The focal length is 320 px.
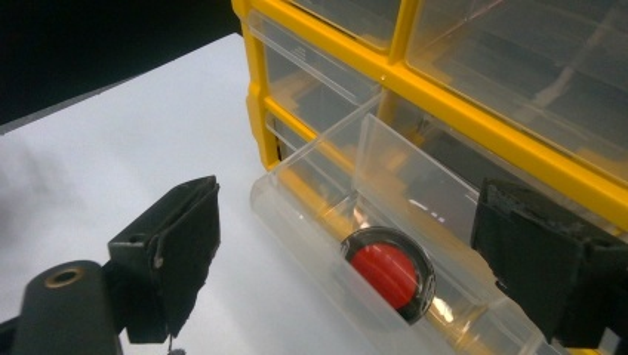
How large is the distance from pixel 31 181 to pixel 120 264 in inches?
17.26

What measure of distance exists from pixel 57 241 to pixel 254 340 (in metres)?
0.24

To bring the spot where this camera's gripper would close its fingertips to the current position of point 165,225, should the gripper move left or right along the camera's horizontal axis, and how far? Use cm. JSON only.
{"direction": "left", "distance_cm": 4.0}

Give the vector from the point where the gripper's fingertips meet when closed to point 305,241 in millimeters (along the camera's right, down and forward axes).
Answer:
(-12, 21, 23)

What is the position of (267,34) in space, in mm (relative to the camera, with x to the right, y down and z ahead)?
(-32, -99, 223)

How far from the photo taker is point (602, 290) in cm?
6.2

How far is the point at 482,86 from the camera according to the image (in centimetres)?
14.6

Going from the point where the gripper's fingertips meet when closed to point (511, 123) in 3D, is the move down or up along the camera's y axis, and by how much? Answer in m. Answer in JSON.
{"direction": "up", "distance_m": 0.030}

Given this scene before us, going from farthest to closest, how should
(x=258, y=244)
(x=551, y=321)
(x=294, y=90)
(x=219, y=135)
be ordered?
1. (x=219, y=135)
2. (x=258, y=244)
3. (x=294, y=90)
4. (x=551, y=321)

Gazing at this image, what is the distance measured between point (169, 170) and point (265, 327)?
0.730ft

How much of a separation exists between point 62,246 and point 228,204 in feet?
0.57

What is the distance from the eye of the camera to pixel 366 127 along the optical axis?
182 millimetres

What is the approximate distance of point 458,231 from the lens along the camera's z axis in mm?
170

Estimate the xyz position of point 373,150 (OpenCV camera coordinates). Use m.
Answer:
(0.035, -0.016, 0.188)

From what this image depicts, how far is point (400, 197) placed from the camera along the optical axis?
19.2 cm

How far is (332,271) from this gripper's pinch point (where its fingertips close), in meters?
0.04

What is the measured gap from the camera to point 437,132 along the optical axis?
0.18 meters

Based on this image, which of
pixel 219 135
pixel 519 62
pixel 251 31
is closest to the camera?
pixel 519 62

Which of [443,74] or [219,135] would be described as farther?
[219,135]

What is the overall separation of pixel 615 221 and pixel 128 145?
0.47 m

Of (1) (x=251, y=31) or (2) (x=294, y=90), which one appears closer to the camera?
(1) (x=251, y=31)

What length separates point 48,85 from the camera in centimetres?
47.8

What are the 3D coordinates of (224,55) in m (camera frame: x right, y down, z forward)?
(-0.149, -0.204, 0.537)

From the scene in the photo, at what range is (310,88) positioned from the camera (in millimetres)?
241

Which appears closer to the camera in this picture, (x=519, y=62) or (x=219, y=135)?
(x=519, y=62)

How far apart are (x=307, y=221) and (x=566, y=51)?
4.68 inches

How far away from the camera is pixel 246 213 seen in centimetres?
36.1
